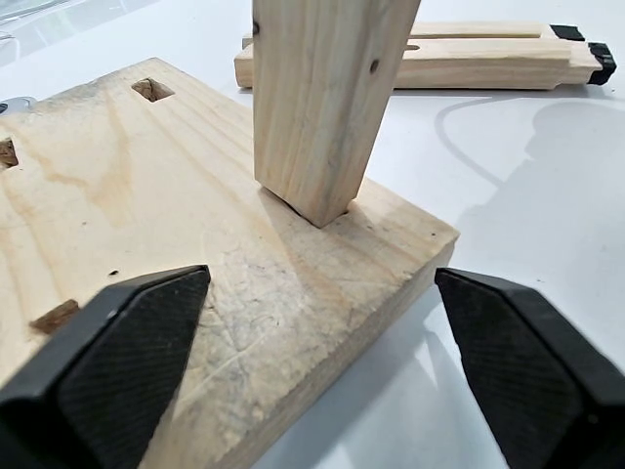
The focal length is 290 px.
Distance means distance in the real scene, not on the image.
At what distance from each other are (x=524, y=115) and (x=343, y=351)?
21.0 centimetres

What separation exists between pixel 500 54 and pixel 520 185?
0.10 m

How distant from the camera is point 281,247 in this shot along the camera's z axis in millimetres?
105

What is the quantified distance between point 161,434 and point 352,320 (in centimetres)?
5.6

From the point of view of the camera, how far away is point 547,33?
21.4 centimetres

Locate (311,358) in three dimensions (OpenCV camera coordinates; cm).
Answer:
(-0.2, 2.8, 8.1)

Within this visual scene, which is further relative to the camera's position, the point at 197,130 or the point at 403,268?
the point at 197,130

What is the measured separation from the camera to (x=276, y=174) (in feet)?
0.36

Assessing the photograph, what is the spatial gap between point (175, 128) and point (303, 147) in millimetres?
100

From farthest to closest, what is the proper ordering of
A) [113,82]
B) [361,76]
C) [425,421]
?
1. [113,82]
2. [425,421]
3. [361,76]

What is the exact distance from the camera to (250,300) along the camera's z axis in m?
0.09

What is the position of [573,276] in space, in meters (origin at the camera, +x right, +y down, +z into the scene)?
(0.108, 0.009, 0.126)

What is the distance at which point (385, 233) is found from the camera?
0.350 feet

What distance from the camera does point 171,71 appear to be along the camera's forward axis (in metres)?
0.20

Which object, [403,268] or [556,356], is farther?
[403,268]

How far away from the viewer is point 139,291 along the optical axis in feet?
0.22

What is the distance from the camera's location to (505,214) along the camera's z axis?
14.9cm

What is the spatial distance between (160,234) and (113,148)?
0.235ft

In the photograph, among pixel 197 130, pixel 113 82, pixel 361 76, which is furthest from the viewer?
pixel 113 82

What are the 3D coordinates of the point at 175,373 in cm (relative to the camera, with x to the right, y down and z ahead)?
(-3.8, 3.1, 7.8)

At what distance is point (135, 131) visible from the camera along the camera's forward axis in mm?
156

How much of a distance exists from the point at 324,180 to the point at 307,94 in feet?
0.08
